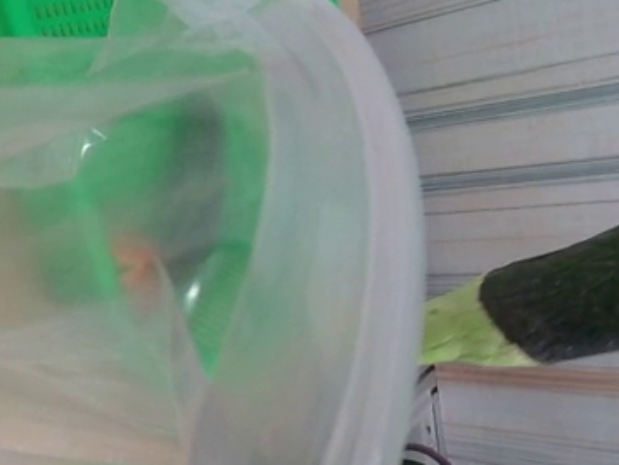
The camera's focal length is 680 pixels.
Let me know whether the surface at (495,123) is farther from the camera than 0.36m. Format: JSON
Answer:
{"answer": true}
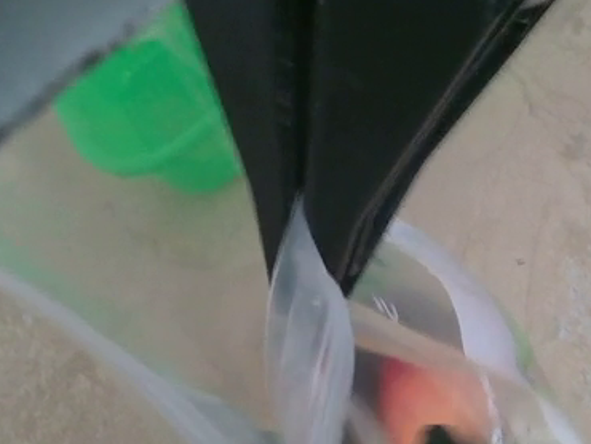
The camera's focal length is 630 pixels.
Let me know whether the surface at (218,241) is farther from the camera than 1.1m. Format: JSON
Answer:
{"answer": false}
